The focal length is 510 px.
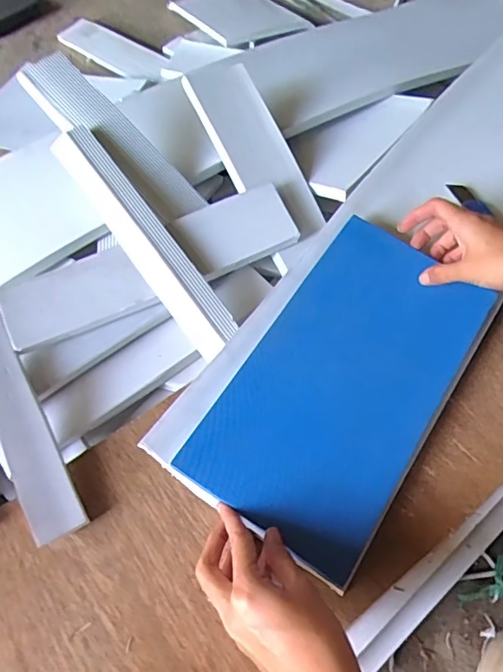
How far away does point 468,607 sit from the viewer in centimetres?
44.0

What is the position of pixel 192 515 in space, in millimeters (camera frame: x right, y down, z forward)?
(-47, 141, 398)

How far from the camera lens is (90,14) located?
0.906m

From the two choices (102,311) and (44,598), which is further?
(102,311)

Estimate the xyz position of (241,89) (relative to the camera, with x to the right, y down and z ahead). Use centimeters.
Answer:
(-1.1, -27.1, 55.7)

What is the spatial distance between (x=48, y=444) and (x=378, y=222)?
363 mm

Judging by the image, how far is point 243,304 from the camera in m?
0.484

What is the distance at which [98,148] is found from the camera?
1.630 ft

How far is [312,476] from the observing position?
15.64 inches

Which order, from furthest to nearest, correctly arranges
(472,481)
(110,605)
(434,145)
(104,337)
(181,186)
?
(434,145), (181,186), (104,337), (472,481), (110,605)

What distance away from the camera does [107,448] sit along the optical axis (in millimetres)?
421

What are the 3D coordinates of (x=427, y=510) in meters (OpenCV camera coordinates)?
(0.139, 0.138, 0.401)

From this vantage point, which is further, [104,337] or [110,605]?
[104,337]

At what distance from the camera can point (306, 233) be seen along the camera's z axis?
511 millimetres

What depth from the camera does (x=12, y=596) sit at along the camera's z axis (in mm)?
370

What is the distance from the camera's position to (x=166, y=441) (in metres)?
0.401

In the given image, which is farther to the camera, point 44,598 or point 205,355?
point 205,355

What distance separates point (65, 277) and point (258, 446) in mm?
231

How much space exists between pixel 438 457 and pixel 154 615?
0.252m

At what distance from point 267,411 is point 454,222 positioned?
22.0 cm

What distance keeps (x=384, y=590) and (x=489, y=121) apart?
54.3 cm

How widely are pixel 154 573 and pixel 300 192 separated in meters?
0.383

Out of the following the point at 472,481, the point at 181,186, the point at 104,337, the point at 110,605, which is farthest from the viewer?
the point at 181,186
